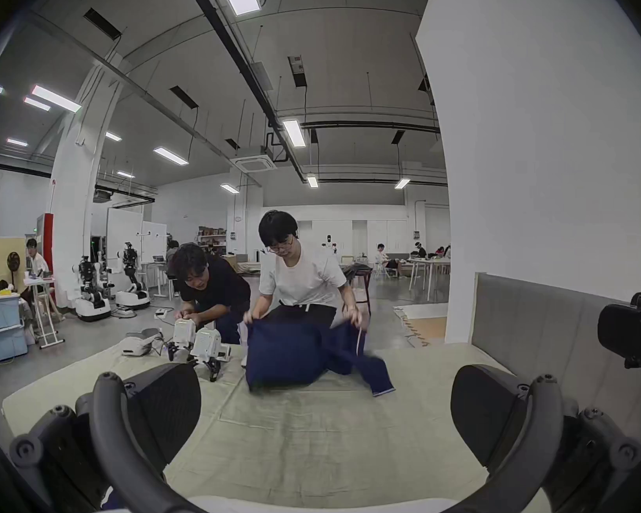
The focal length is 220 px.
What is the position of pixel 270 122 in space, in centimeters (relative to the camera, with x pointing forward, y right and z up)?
(397.9, -104.1, 274.8)

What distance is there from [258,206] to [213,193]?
2.25m

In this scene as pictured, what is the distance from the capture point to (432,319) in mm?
2734

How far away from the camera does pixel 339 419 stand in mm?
535

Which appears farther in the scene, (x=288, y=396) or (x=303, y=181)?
(x=303, y=181)

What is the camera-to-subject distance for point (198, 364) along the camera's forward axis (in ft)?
2.44

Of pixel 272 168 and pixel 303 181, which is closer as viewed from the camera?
pixel 272 168

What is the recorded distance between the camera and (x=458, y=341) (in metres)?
1.23

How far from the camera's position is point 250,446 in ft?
1.35

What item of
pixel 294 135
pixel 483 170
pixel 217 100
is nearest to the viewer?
pixel 483 170

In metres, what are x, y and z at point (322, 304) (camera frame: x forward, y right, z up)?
(1.352, 0.010, -0.297)

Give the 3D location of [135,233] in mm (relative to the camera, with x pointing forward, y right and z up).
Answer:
(3998, -4289, 561)

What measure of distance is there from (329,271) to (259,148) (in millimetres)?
5073

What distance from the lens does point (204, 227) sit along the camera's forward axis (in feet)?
29.19

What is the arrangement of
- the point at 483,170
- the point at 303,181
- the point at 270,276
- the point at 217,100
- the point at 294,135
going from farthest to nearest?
the point at 303,181
the point at 217,100
the point at 294,135
the point at 270,276
the point at 483,170

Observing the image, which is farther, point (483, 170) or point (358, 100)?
point (358, 100)

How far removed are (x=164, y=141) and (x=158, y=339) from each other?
842.4 centimetres

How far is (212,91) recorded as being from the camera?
4.47 meters

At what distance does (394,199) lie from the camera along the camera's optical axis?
8.64 metres

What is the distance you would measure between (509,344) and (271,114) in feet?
15.45

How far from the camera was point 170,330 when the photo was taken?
7.418 ft

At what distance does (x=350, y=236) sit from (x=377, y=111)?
4624mm

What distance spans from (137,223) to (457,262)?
19.742 feet
